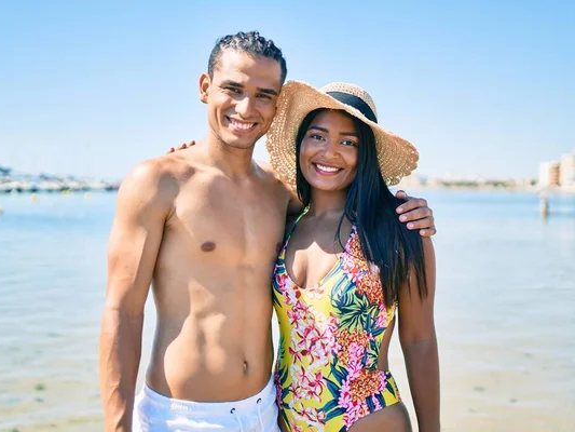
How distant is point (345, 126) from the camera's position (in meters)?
2.88

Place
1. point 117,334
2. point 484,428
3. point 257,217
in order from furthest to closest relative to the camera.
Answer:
point 484,428 → point 257,217 → point 117,334

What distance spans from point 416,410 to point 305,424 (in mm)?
590

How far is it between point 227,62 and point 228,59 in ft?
0.04

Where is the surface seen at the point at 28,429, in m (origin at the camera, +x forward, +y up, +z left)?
(5.36, -2.00, 2.43)

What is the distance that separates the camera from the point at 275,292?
2.79 meters

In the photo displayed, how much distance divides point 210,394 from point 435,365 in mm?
1096

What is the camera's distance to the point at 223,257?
8.82 ft

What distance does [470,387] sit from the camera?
6300mm

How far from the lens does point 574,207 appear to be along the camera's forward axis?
5292 cm

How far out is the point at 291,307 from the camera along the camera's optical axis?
2.70 m

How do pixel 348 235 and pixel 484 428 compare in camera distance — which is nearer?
pixel 348 235

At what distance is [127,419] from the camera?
7.83ft

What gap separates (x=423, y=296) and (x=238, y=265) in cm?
90

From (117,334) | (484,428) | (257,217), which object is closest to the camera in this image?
(117,334)

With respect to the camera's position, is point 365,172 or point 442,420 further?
point 442,420

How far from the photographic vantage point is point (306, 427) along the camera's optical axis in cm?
266

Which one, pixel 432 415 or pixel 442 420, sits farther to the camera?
pixel 442 420

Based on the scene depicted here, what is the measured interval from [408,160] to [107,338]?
1.86m

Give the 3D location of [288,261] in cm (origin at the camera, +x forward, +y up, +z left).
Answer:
(283, -23, -1)

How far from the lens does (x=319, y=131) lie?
2922 millimetres

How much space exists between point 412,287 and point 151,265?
1.23m

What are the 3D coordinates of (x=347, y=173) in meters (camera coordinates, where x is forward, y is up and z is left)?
(2.92, 0.22, -0.31)
